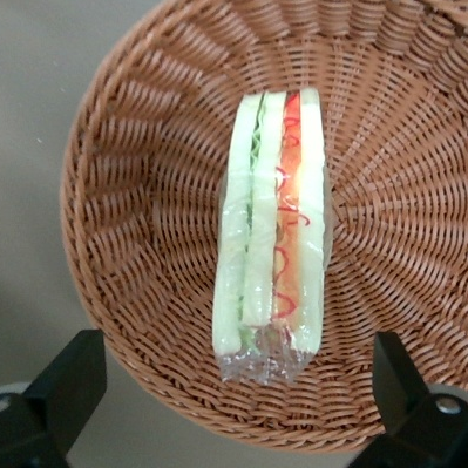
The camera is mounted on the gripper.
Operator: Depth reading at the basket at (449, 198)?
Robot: 29.0 cm
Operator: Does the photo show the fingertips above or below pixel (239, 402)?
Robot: above
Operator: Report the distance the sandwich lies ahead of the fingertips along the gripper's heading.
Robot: 5.4 cm
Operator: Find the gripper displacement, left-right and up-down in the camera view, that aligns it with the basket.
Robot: right 12.4 cm, up 2.7 cm
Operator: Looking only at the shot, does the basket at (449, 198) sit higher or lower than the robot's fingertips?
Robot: higher
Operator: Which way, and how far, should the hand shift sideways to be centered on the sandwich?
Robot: right 1.0 cm
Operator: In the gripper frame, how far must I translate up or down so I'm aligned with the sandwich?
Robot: up 2.5 cm
